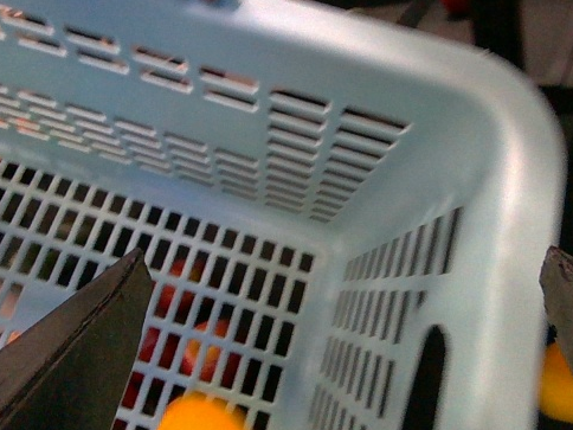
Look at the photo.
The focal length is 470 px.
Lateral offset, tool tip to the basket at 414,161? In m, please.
Right by 0.041 m
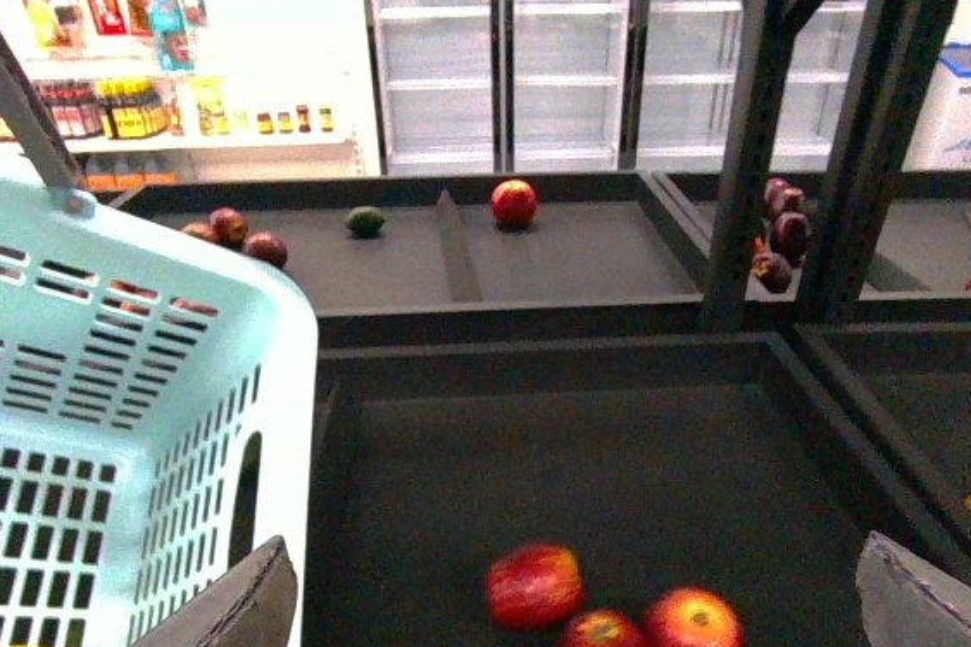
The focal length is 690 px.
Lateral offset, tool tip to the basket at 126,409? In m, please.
Left by 0.247 m
